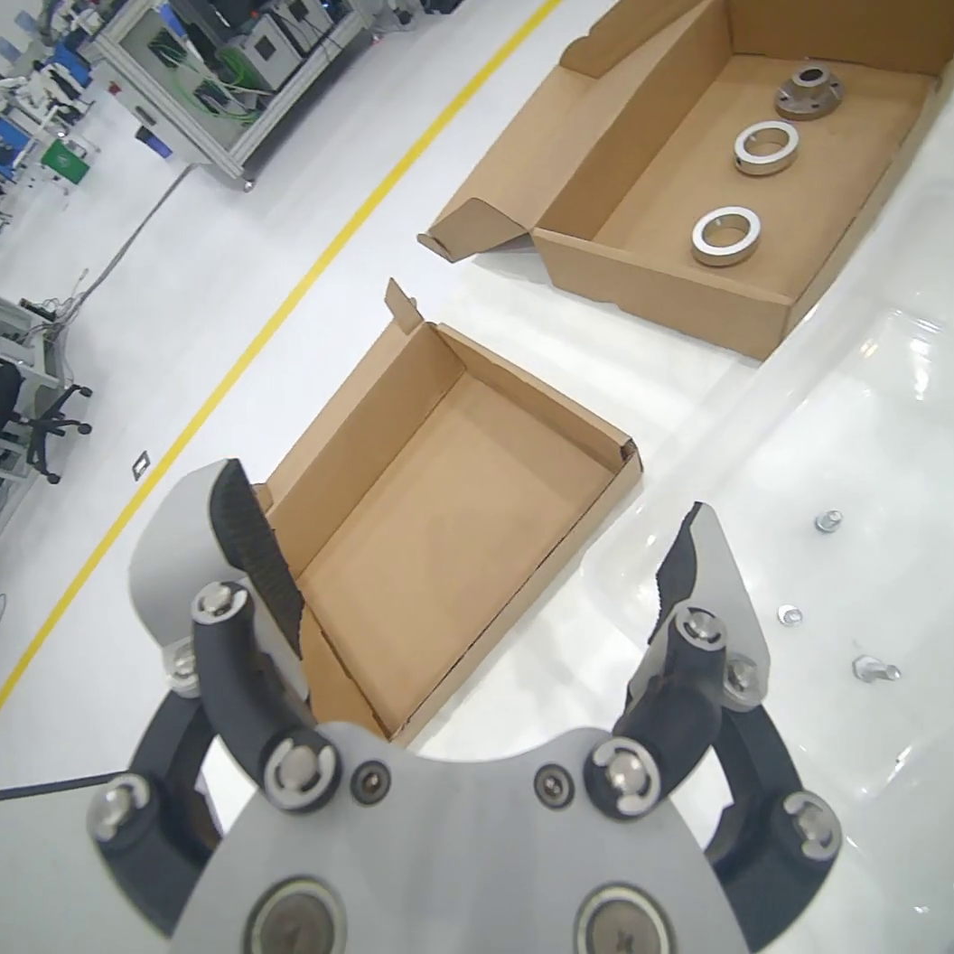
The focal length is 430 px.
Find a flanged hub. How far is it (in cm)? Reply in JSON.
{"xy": [809, 92], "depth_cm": 33.4}
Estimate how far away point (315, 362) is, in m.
1.696
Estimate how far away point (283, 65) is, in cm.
222.9
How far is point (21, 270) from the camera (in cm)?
402.7
